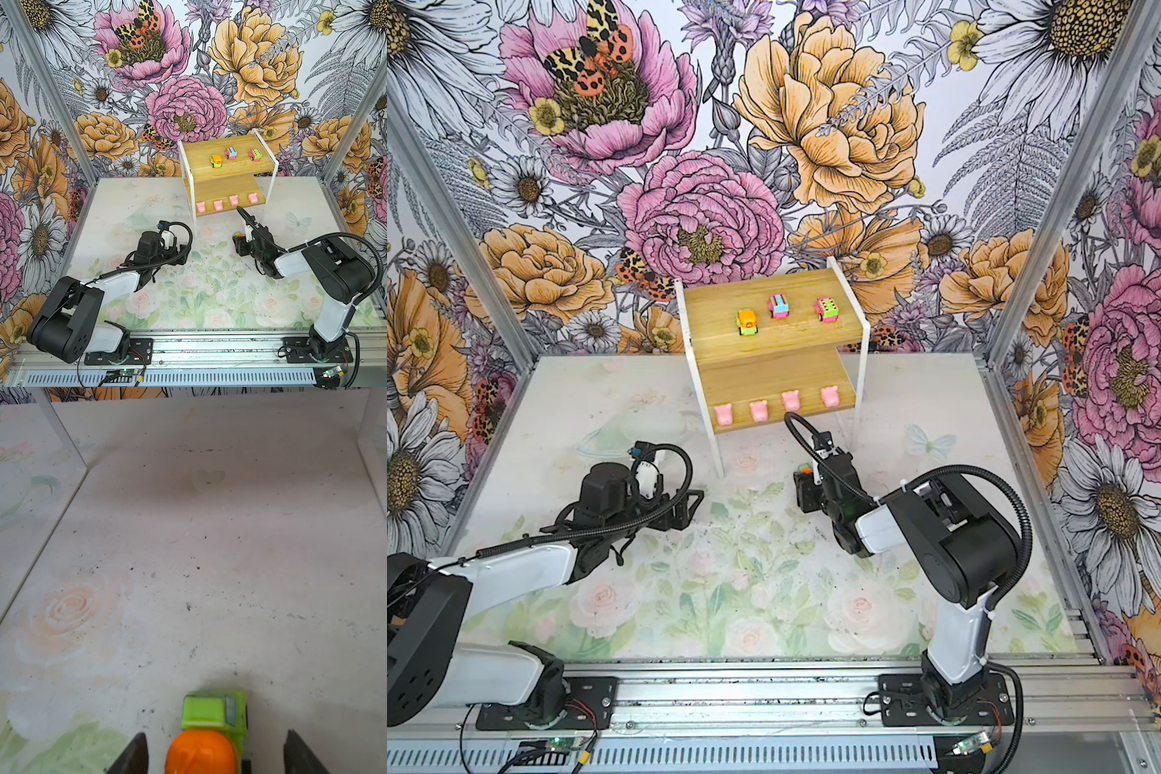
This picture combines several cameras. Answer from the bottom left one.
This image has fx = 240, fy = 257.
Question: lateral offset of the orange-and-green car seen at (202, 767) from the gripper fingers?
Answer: left: 0.4 cm

